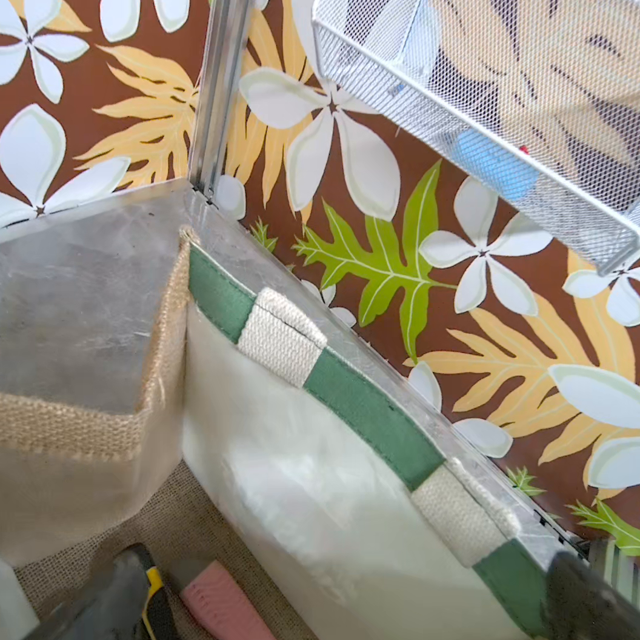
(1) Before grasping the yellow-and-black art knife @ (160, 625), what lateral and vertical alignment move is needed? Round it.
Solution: Move 12 centimeters to the left and 19 centimeters down.
